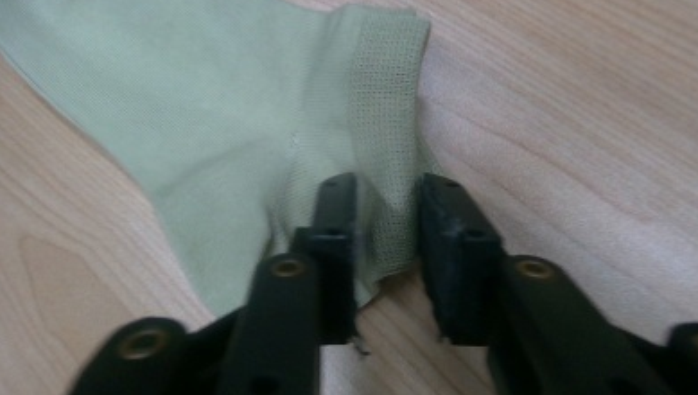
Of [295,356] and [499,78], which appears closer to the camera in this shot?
[295,356]

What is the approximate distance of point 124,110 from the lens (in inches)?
4.57

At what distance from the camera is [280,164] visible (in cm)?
9.6

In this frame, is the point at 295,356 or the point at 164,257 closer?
the point at 295,356

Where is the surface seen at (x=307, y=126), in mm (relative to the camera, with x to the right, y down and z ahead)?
(-10, -18, 96)

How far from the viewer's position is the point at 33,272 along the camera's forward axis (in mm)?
129

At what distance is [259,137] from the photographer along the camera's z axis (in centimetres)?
10.0

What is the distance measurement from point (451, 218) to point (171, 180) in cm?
7.0

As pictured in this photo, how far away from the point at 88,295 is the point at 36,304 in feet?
0.061

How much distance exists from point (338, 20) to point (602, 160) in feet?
0.276

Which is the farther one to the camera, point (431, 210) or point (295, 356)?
point (431, 210)

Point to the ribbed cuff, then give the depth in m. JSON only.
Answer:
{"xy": [383, 110], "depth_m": 0.086}

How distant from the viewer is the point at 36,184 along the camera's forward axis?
0.136 metres

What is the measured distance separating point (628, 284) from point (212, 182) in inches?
4.41

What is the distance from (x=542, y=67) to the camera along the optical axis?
0.119 metres

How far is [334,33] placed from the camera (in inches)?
3.55

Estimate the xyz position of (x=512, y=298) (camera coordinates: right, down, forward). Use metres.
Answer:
(0.027, 0.017, 0.064)

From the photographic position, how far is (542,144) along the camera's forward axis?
0.377ft
